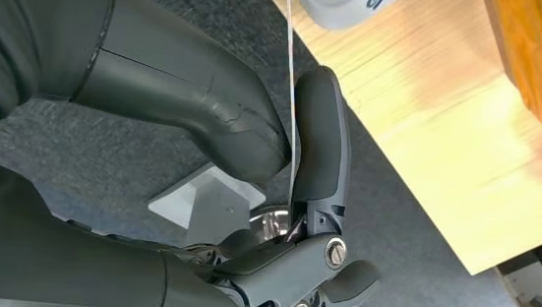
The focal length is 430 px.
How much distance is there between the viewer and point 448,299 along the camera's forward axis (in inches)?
112.74

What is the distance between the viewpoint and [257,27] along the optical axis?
1089mm

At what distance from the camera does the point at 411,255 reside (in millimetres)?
2248

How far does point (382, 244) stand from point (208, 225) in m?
1.100

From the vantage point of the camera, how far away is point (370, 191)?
1.733 metres

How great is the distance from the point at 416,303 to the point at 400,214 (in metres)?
1.213

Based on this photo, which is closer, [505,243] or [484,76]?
[484,76]

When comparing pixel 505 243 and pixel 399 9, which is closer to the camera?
pixel 399 9

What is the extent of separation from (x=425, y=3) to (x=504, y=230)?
1.147ft

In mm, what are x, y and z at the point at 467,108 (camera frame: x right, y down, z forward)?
(154, -35, 326)

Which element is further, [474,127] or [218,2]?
[218,2]

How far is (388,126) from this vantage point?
0.325 metres

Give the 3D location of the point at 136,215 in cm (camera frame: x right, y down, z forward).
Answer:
(-50.2, 23.5, 160.0)

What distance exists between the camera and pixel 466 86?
310 mm

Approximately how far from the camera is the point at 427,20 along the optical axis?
0.867 ft

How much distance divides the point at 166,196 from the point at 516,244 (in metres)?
1.184

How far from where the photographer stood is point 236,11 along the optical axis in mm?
1051

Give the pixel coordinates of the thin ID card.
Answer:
(289,58)
